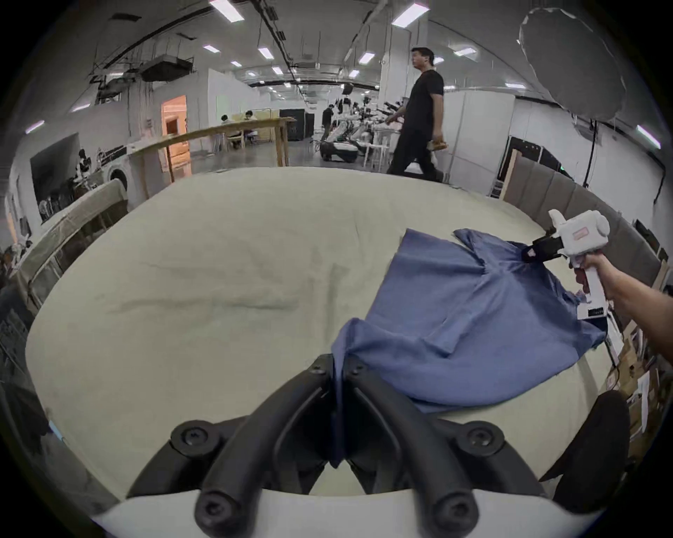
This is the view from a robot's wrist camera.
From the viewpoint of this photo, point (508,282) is 0.254 meters away.
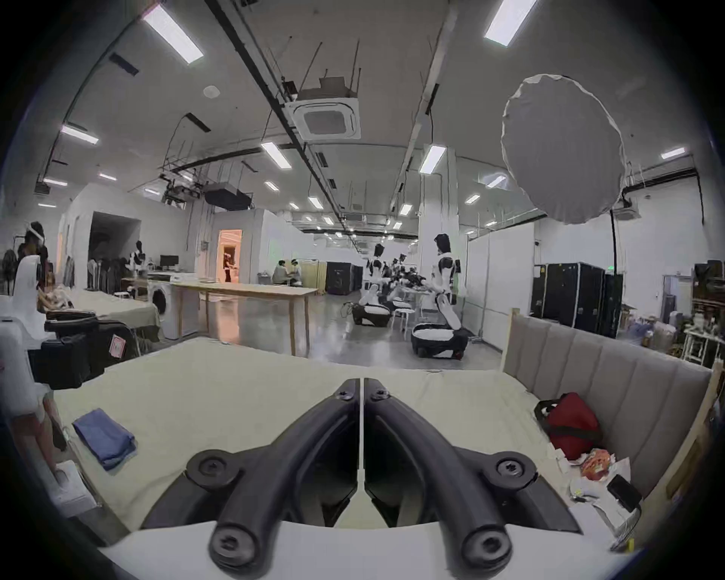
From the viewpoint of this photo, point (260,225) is 6.627 meters away.
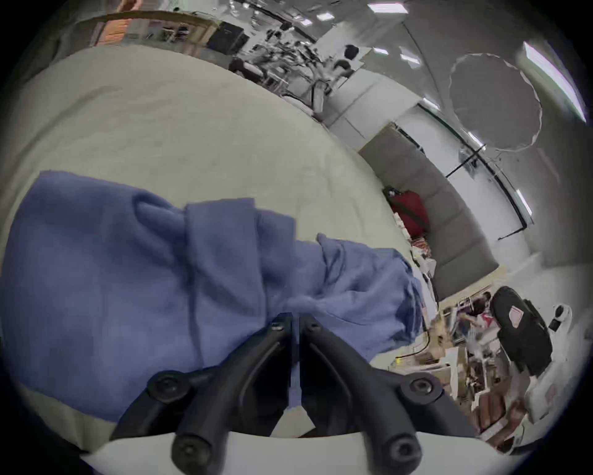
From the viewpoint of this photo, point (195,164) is 0.156 meters away.
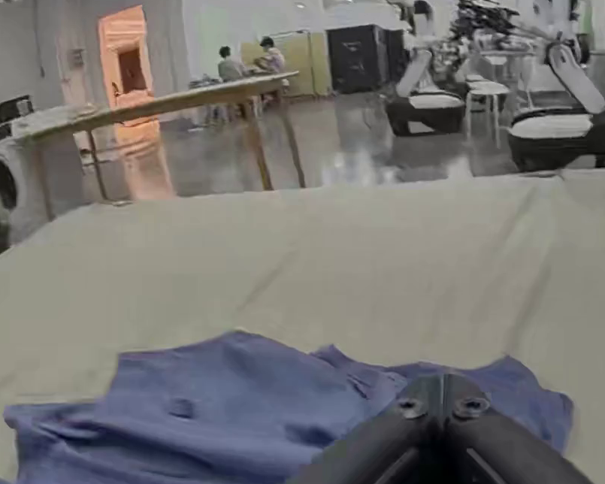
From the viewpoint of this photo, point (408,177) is 2.715 meters away.
